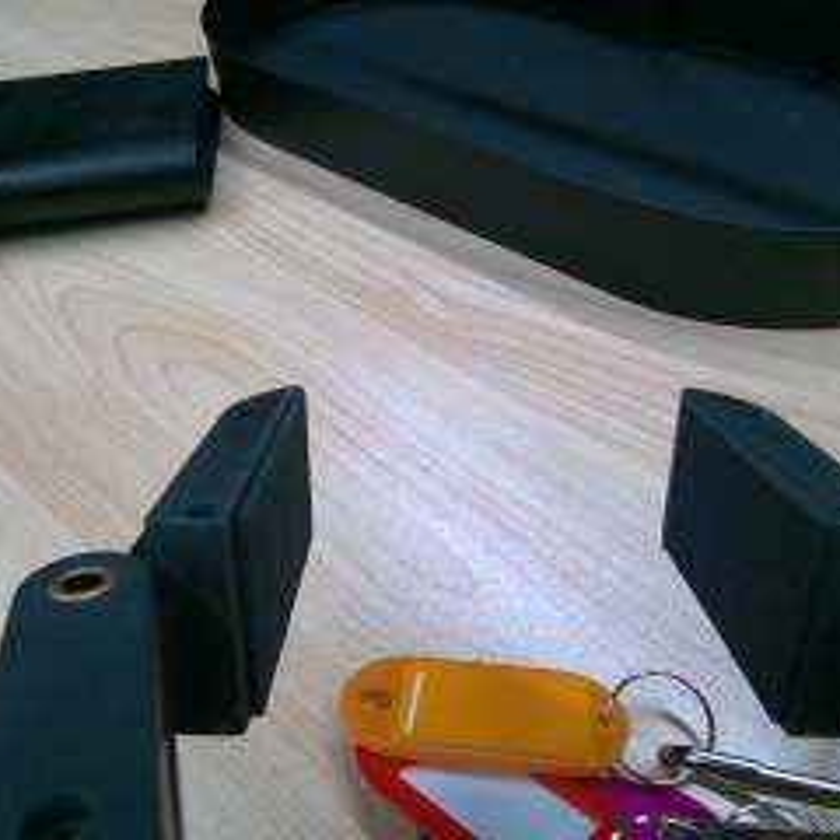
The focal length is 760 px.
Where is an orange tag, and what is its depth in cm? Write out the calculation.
Location: (449, 712)
Edges: (340, 702), (629, 730)
Size in pixels = √((629 − 340)² + (730 − 702)²) = 290 px
Real size ≈ 4.8 cm
Distance = focal length × real size ÷ size in pixels = 760 × 4.8 ÷ 290 = 12.6 cm
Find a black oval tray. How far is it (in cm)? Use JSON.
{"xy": [761, 162], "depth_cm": 24.4}
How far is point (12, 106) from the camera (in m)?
0.27
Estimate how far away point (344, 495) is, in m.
0.17
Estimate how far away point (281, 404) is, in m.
0.10
